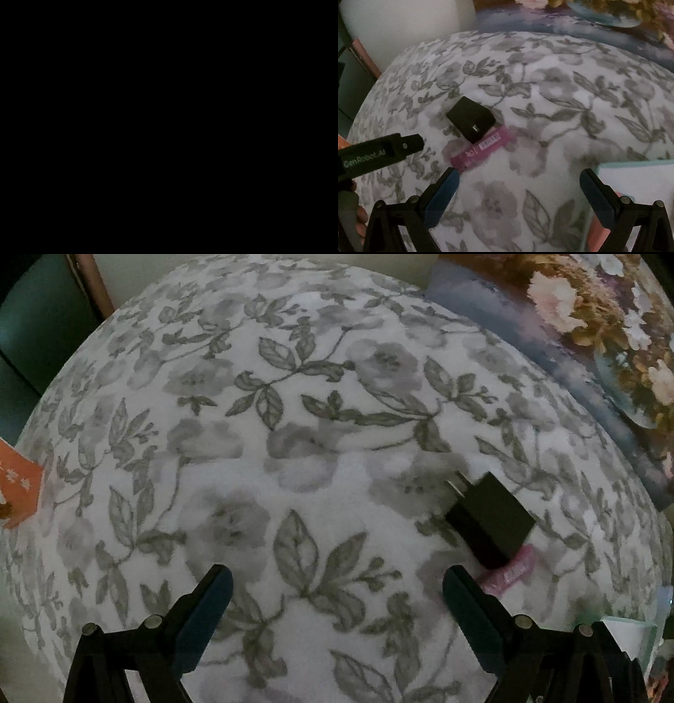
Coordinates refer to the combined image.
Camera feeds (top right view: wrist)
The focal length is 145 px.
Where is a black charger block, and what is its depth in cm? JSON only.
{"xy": [471, 119], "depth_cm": 15.8}
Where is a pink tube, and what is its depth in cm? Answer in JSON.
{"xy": [481, 148], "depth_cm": 15.8}
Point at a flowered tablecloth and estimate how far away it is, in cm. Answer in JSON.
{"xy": [539, 106], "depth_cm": 18.3}
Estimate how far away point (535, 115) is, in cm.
17.8
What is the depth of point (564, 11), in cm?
22.0
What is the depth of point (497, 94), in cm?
19.7
